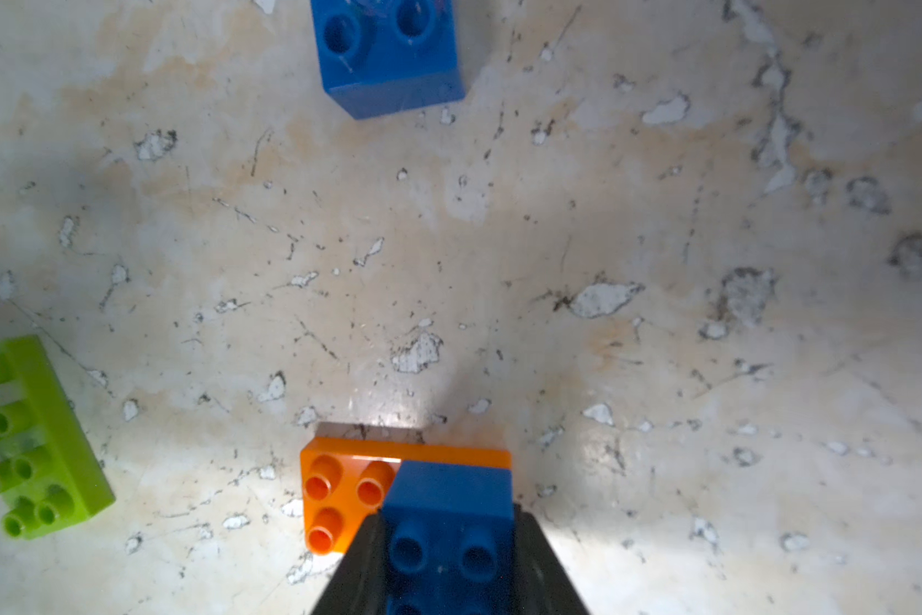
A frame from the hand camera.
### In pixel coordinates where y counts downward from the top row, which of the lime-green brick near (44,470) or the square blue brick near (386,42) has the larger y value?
the lime-green brick

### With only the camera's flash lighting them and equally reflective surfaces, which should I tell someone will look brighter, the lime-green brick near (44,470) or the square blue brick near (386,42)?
the square blue brick

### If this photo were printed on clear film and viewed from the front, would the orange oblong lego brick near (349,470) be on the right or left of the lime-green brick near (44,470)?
right

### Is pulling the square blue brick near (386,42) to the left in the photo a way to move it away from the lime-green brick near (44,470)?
no

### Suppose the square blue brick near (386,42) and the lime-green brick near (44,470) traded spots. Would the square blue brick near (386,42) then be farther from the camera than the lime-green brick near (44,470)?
yes

